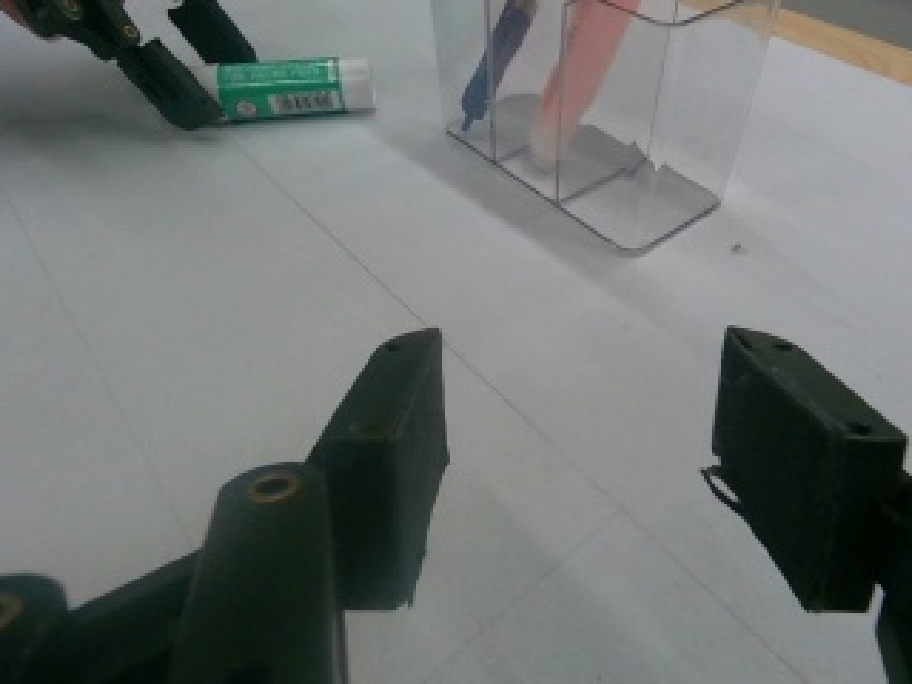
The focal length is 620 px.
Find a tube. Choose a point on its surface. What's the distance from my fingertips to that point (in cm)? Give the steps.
Where the fingertips would meet: at (575, 377), depth: about 11.2 cm
Tube: at (286, 86), depth: about 29.1 cm
Forward = object depth - fingertip depth = 29.1 - 11.2 = 17.9 cm
Right of the fingertips: about -12.2 cm
Down from the fingertips: about -12.6 cm
Distance = sqrt(forward^2 + right^2 + down^2) = sqrt(17.9^2 + (-12.2)^2 + (-12.6)^2) = 25.1 cm
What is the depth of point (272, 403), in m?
0.191
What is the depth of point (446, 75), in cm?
27.3
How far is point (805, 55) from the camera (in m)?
0.356
